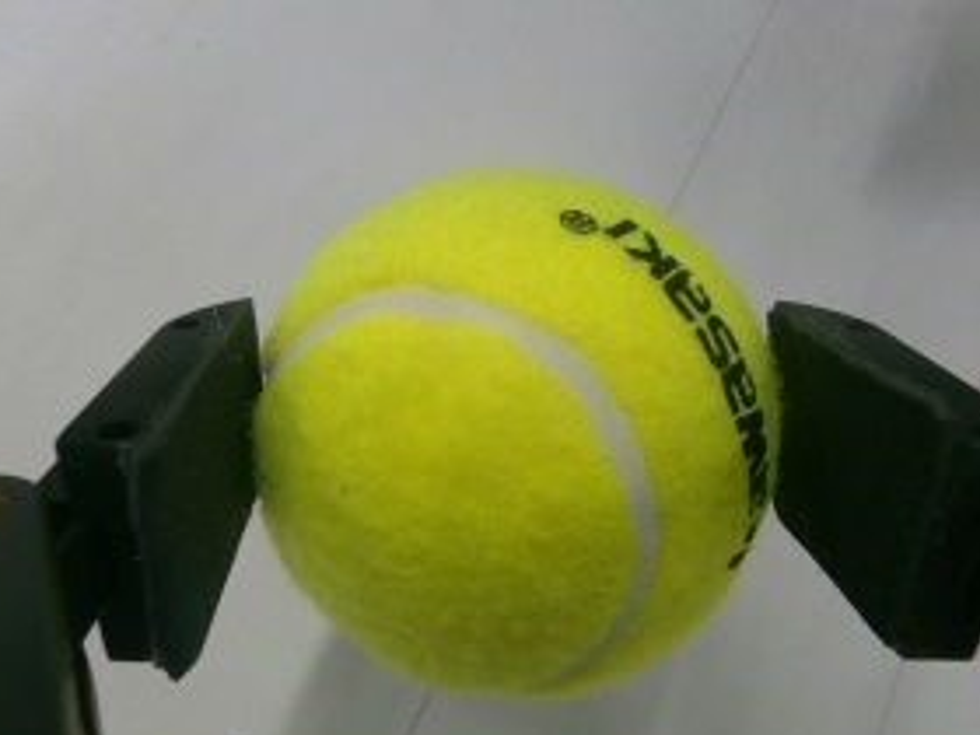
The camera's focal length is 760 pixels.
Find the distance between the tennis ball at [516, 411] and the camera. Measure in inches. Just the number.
3.2
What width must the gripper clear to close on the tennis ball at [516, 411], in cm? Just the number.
6.5
